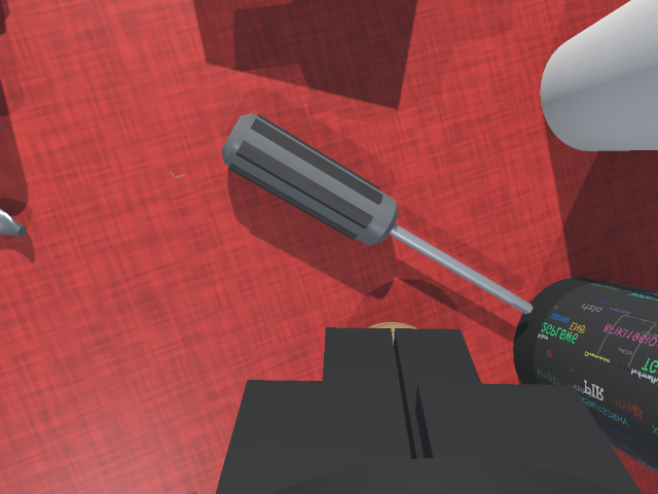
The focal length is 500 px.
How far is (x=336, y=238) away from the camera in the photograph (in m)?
0.202

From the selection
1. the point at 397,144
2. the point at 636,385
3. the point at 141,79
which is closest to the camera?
the point at 636,385

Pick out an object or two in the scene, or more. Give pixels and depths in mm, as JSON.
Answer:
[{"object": "screwdriver", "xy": [331, 193], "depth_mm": 178}]

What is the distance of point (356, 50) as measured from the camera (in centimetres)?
19.8

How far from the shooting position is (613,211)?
9.15 inches

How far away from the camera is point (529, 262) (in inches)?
8.83

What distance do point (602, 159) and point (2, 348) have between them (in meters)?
0.260

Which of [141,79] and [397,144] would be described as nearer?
[141,79]

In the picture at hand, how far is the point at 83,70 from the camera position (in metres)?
0.176

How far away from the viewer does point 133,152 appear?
0.182 m

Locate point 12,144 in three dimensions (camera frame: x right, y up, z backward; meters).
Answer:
(-0.110, 0.036, -0.173)

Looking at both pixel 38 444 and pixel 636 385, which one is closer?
pixel 636 385

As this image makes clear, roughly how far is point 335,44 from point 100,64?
88mm

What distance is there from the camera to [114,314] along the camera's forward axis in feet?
0.606

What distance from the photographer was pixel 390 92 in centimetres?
20.3

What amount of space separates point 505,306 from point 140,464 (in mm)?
165

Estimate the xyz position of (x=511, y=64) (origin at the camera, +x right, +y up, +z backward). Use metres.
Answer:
(0.079, 0.079, -0.215)
